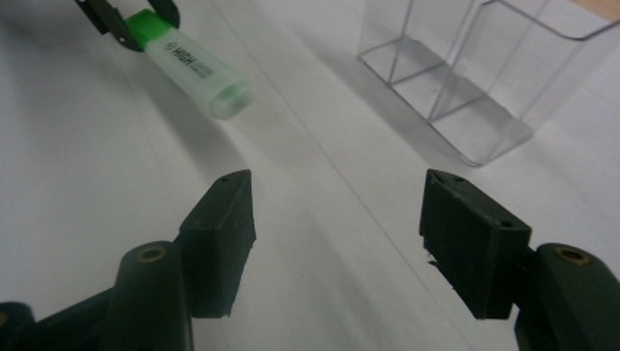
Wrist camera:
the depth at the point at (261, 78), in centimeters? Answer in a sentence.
Relative to the camera, the point at (261, 78) sits at a depth of 23.6 cm.
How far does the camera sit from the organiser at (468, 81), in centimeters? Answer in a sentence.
Seen from the camera, the organiser at (468, 81) lies at a depth of 17.3 cm.
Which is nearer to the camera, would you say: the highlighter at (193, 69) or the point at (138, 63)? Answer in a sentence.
Checking the highlighter at (193, 69) against the point at (138, 63), the one with less depth is the highlighter at (193, 69).
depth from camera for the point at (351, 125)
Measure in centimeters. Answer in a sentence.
Along the camera's viewing axis, the point at (351, 125) is 21.1 cm out.
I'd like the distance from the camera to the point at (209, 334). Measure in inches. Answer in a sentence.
From where the picture was taken, the point at (209, 334) is about 5.6 in away.
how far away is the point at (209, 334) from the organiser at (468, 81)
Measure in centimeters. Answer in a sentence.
The 3D distance between the organiser at (468, 81) and the point at (209, 334) comes to 18.3 cm.
